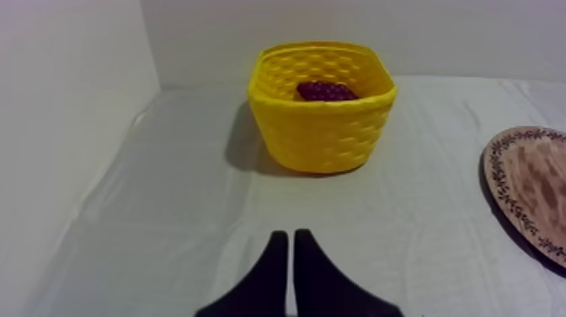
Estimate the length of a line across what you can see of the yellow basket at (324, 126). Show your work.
Actual span ~ 17.4 cm
Edges: (250, 107), (392, 107)
Apparent span = 392 - 250 = 142 px
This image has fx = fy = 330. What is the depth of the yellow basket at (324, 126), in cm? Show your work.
Distance = focal length * actual span / apparent span = 330 * 17.4 / 142 = 40.4 cm
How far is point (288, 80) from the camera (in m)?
0.571
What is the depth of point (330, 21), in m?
0.628
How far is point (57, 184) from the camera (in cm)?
38.6
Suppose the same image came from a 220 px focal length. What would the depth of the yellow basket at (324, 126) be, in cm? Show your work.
Distance = focal length * actual span / apparent span = 220 * 17.4 / 142 = 27.0 cm
